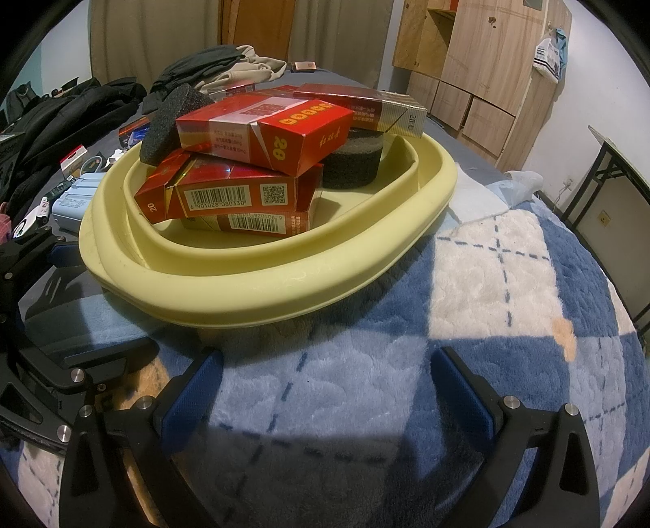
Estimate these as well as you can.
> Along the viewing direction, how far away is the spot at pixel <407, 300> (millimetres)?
That's 126 millimetres.
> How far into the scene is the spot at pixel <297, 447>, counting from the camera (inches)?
3 inches, roughly.
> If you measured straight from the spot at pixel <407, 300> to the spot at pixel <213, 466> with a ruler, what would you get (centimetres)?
It's about 12 centimetres.
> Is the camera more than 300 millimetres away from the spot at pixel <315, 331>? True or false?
false
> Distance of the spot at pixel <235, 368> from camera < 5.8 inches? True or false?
true
